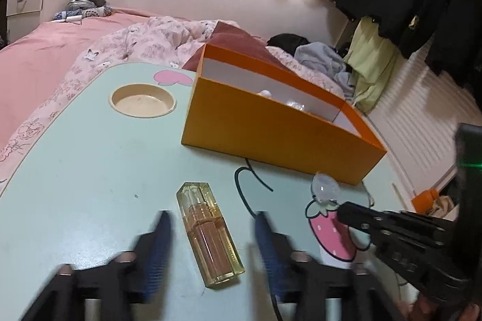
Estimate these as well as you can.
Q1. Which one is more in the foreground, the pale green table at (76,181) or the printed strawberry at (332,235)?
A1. The pale green table is closest.

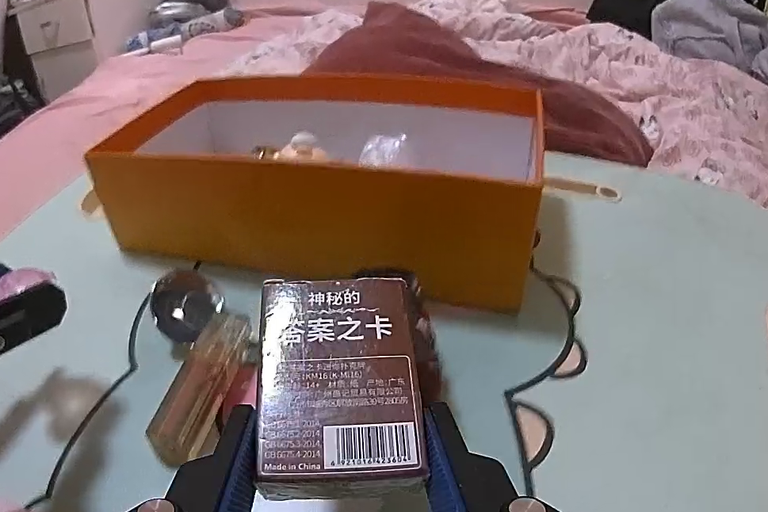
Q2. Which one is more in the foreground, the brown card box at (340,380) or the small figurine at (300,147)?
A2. The brown card box is closest.

